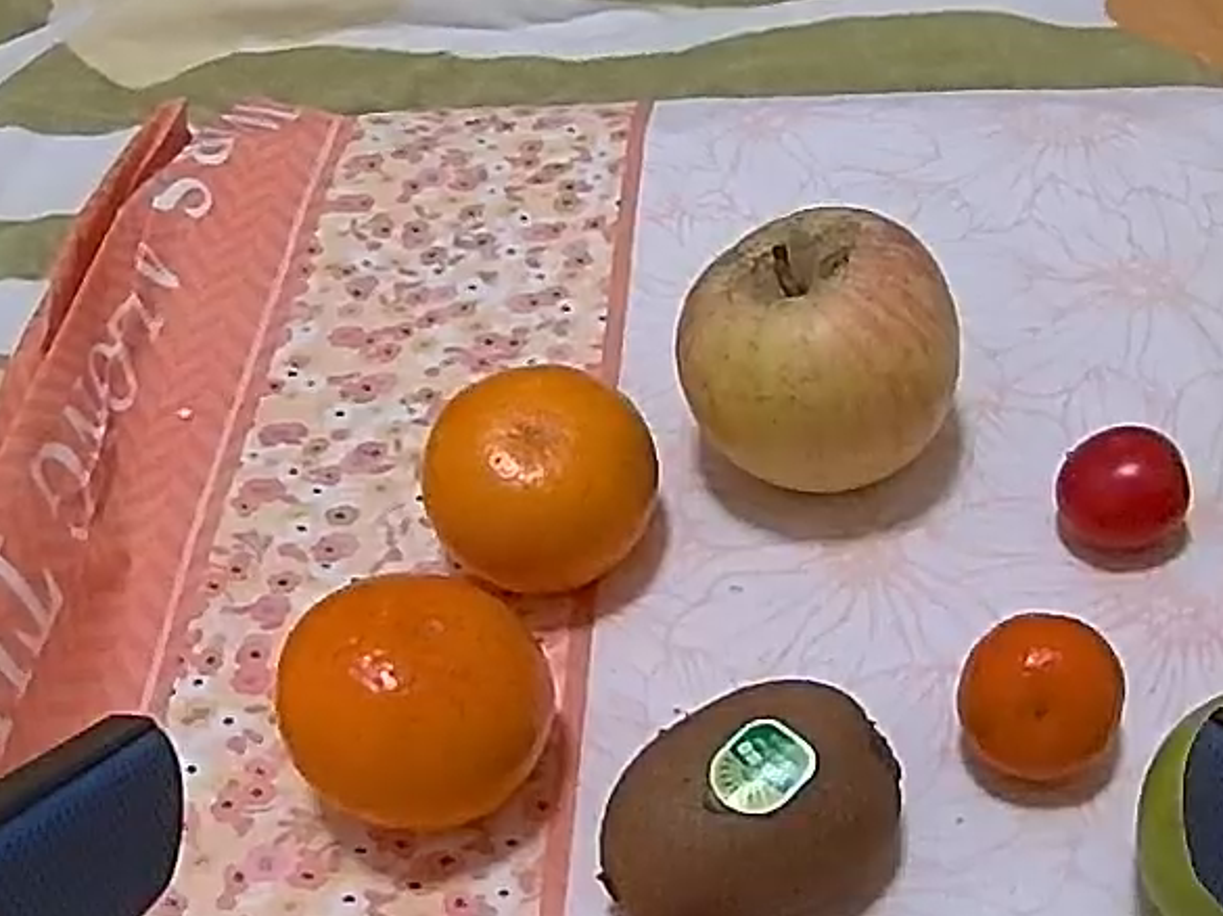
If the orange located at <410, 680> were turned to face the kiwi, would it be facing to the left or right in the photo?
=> Right
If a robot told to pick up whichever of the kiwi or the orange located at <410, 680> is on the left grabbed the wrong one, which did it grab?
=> The kiwi
